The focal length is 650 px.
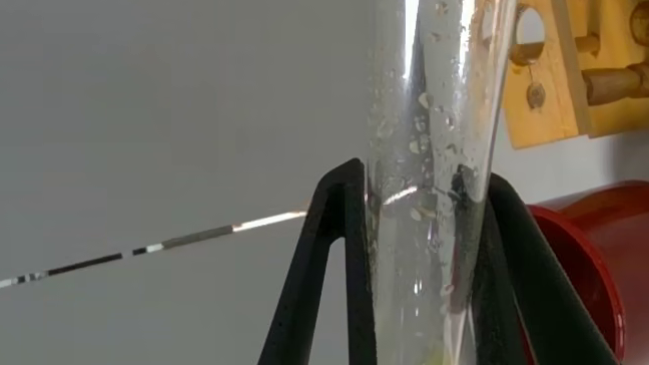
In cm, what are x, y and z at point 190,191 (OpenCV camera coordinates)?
(-8.1, 0.6, 40.2)

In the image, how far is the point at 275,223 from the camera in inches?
16.62

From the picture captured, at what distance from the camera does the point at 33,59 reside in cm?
37.3

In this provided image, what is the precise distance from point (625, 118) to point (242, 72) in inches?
9.17

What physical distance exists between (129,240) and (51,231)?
43mm

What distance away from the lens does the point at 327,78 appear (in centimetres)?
44.3

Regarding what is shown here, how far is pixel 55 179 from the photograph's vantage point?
1.226ft

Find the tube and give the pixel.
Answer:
(438, 71)

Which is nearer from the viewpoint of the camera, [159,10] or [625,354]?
[625,354]

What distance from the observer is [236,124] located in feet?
1.36

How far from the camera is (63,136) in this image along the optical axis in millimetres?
377

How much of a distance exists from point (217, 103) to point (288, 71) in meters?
0.05

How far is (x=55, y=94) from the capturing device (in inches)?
14.83

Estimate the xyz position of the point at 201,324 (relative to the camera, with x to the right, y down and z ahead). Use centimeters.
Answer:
(-7.5, 8.8, 39.9)

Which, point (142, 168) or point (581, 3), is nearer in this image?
point (581, 3)

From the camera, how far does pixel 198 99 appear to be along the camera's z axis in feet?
1.34

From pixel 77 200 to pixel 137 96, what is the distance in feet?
0.23
